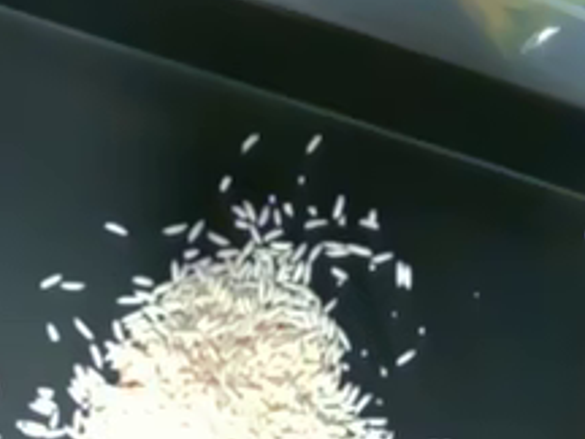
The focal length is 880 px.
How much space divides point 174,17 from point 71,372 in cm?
10.2

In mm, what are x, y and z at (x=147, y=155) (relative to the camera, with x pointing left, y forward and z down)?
(43, 255, -18)

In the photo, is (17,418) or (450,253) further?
(450,253)

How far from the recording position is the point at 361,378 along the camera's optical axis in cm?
25.6

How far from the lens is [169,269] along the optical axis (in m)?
0.251

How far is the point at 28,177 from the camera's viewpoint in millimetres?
249

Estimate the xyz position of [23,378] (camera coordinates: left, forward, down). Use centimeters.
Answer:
(7.7, 24.1, 4.5)

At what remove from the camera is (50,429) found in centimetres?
23.9

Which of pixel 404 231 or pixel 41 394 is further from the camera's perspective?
pixel 404 231

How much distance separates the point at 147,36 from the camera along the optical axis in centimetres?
25.2

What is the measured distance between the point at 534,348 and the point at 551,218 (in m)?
0.039

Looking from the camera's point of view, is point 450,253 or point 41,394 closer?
point 41,394

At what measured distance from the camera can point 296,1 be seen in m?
0.264

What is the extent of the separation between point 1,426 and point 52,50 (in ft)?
0.360

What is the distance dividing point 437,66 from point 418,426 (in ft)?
0.334

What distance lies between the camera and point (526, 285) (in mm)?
268

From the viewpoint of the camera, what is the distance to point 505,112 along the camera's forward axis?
0.809 feet

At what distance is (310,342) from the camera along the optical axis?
0.831 feet

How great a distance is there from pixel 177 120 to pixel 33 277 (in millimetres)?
62

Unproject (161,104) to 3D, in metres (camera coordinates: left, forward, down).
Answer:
(0.039, 0.258, -0.033)

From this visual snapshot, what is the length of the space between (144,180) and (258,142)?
0.035 meters
